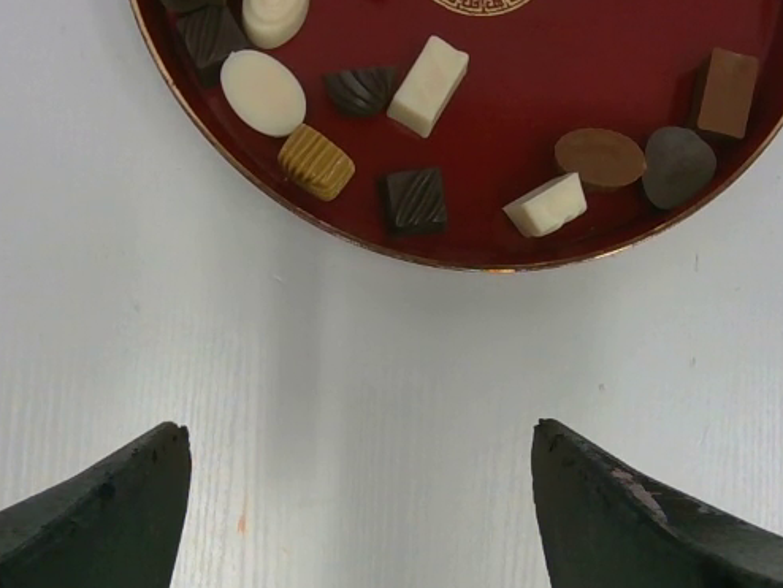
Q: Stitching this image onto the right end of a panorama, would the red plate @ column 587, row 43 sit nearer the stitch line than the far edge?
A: no
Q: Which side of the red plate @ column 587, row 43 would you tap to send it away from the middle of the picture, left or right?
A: left
